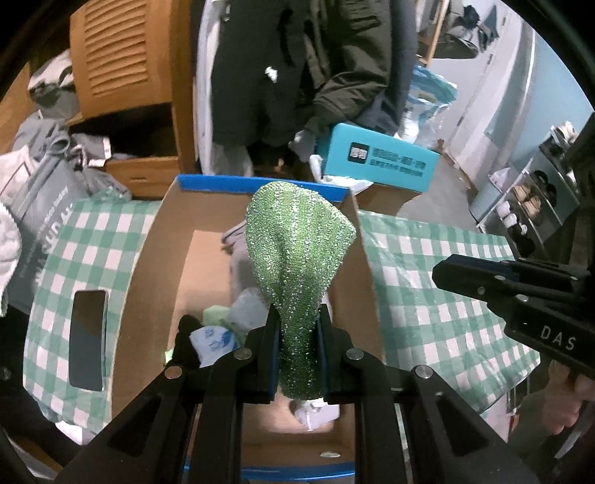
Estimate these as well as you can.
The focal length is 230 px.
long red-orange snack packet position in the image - Not found
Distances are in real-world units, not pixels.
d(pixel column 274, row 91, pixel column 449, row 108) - 1661 millimetres
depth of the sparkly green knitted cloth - 105 millimetres
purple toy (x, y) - Not visible
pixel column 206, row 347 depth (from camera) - 196 millimetres
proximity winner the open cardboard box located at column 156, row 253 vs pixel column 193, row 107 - The open cardboard box located at column 156, row 253
